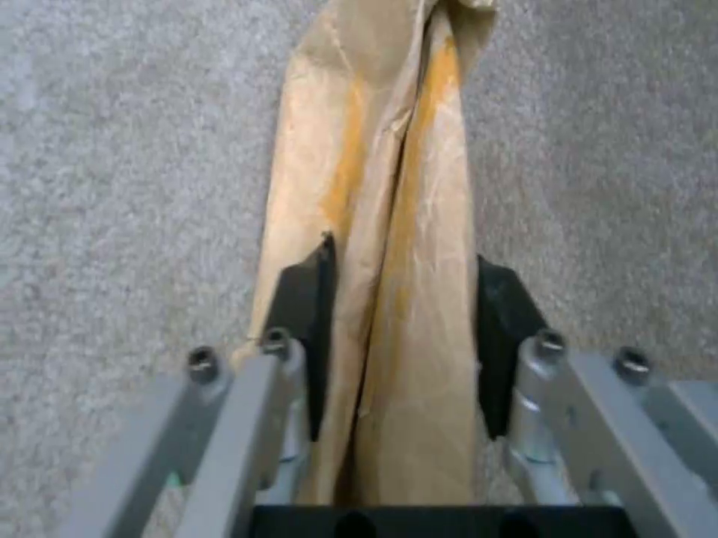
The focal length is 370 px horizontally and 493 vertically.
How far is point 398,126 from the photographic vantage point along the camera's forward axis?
0.122 metres

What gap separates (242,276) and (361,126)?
2.54 inches

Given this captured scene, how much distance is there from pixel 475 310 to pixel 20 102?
18.3 cm

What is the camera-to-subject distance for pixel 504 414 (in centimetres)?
9.5

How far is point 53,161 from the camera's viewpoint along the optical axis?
143 millimetres

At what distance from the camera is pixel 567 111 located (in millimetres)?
184

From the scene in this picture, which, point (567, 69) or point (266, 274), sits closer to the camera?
point (266, 274)

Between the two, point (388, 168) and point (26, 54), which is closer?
point (388, 168)

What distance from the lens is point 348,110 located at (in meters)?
0.143

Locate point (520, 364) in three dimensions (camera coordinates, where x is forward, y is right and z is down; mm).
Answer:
(85, 38, 17)

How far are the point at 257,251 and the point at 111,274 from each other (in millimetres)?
54

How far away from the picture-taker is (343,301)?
0.117 m

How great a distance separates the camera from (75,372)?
13.0 cm

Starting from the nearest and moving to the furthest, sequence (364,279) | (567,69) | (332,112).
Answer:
(364,279)
(332,112)
(567,69)

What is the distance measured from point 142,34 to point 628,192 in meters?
0.235

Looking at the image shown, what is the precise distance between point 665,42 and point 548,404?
213mm

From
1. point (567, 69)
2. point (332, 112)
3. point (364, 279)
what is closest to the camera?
point (364, 279)

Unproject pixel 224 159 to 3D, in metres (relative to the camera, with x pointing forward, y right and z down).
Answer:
(0.154, -0.056, -0.035)

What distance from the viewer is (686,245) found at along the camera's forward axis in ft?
0.590

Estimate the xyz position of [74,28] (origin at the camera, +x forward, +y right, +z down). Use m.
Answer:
(0.154, -0.121, -0.077)

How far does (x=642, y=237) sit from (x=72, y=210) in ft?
0.828

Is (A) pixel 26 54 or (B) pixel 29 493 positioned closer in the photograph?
(B) pixel 29 493

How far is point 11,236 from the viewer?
5.33 inches
